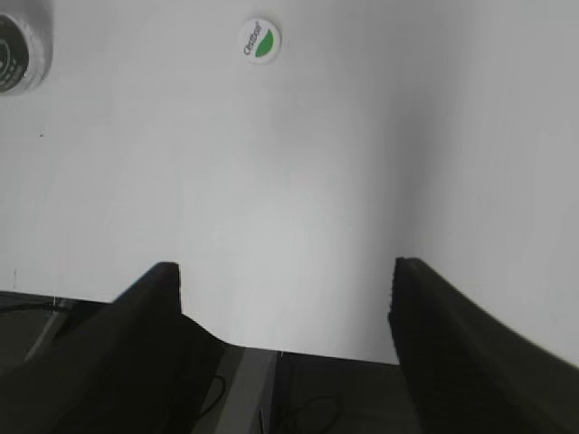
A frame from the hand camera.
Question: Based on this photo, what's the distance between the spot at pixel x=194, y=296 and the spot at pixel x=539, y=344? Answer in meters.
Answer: 0.28

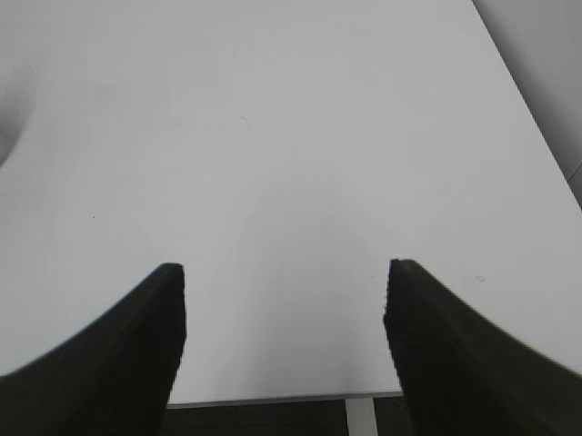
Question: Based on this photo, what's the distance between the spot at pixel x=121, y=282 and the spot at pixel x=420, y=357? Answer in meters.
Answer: 0.32

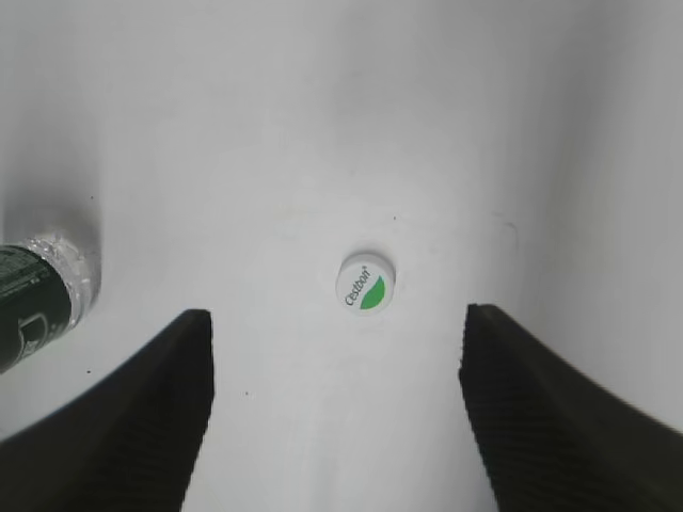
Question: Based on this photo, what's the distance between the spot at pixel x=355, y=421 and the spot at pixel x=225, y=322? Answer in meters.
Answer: 0.10

